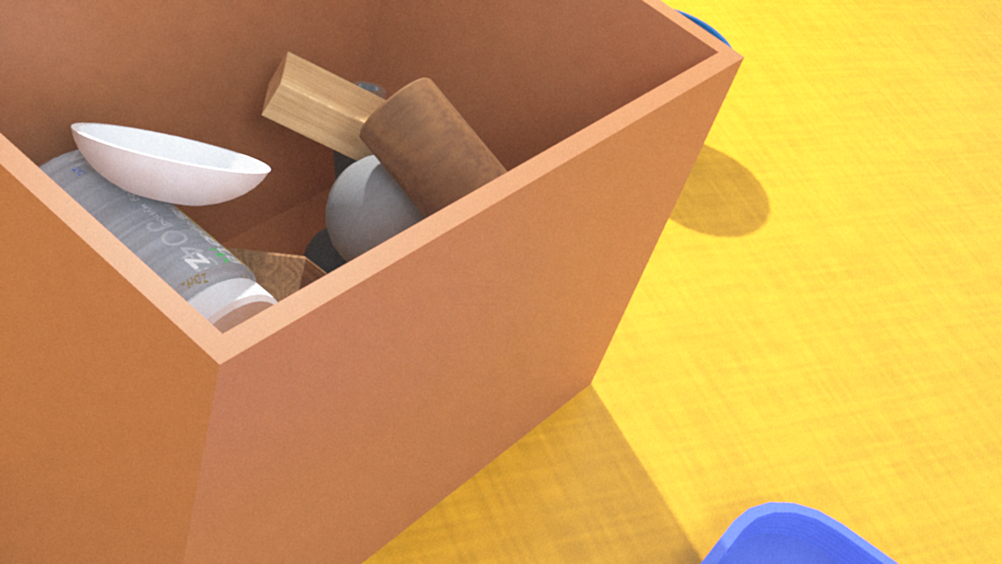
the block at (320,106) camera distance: 24.5 inches.
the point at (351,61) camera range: 28.6 inches.
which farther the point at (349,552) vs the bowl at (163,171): The point at (349,552).
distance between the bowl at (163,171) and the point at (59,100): 3.4 inches.
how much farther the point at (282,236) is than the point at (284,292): 6.7 inches.
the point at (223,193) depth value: 20.9 inches.
